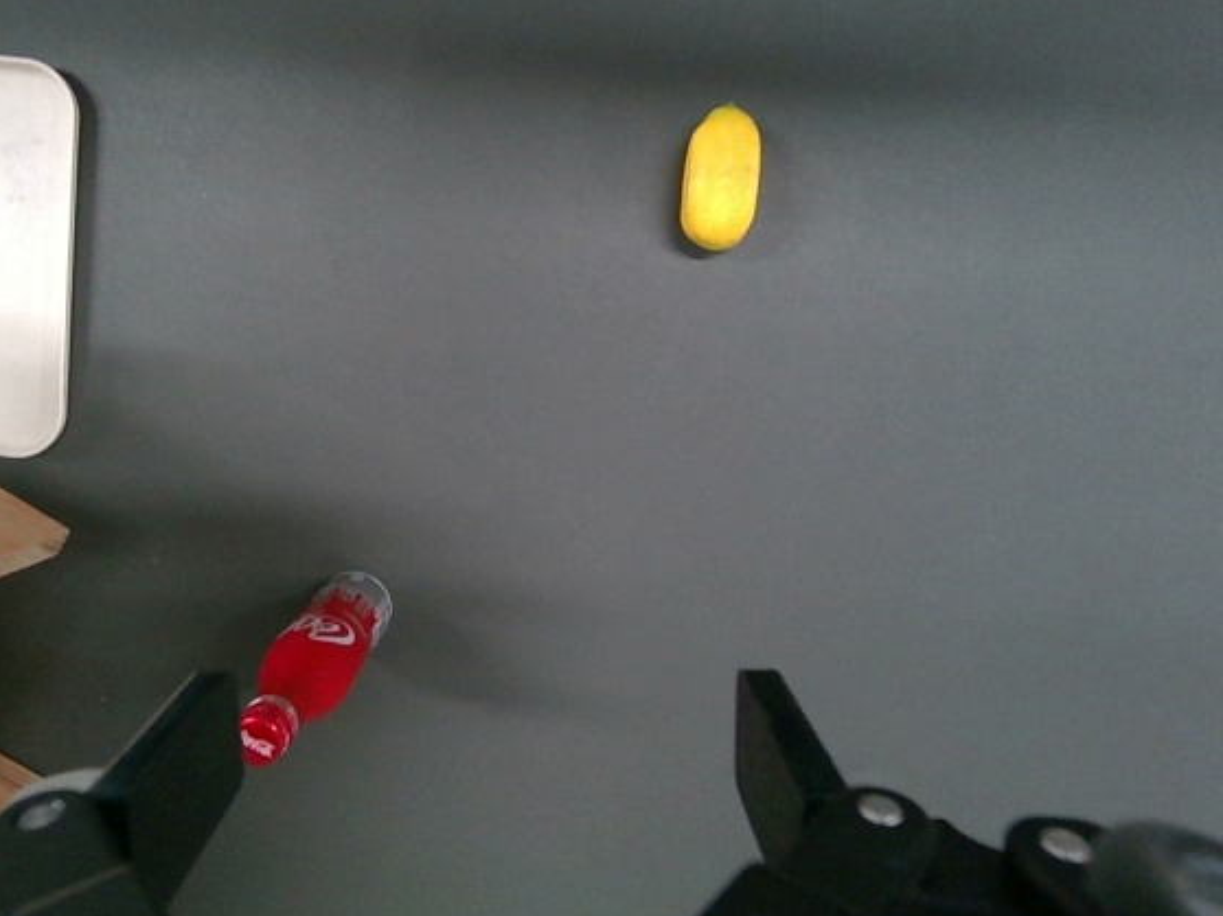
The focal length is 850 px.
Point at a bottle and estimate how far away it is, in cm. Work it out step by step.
Location: (314, 660)
Endpoints: (276, 639), (343, 699)
Size in the image = sqrt((343 - 276)**2 + (699 - 639)**2) = 90 px
Actual size ~ 5.2 cm
Depth = focal length * actual size / size in the image = 850 * 5.2 / 90 = 49.1 cm
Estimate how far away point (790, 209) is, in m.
0.56
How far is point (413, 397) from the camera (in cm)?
58.1
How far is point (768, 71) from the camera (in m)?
0.55
